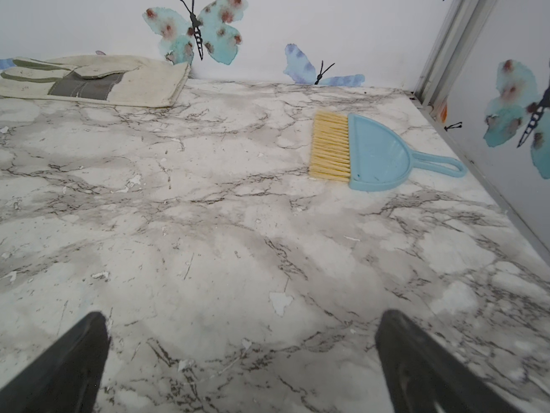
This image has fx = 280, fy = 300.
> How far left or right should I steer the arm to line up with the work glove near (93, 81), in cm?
20.7 centimetres left
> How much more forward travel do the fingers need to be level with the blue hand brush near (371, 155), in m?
roughly 0.219 metres
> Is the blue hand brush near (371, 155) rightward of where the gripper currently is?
yes
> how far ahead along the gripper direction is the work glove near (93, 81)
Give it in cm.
roughly 34.5 centimetres
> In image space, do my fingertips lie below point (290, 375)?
no
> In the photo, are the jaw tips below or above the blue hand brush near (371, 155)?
below
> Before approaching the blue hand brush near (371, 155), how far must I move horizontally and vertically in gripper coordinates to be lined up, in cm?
14.5 centimetres right, 3.7 centimetres down
